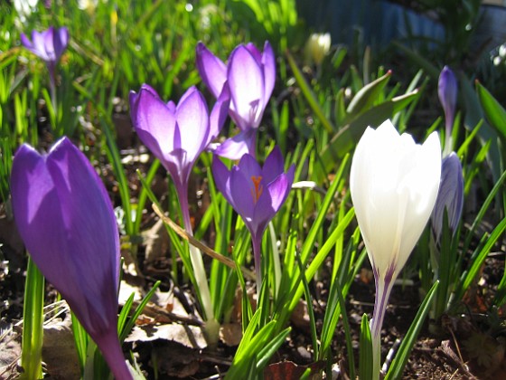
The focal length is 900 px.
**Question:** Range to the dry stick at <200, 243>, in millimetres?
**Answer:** 422mm

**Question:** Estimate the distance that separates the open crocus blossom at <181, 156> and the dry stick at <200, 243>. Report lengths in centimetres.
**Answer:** 4.2cm

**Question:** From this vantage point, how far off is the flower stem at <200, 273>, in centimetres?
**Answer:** 44.4cm

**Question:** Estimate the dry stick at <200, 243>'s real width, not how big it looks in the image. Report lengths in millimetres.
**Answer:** 3mm

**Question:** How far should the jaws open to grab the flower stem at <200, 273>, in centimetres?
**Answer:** 0.5cm

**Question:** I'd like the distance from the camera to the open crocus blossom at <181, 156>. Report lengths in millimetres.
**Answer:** 417mm

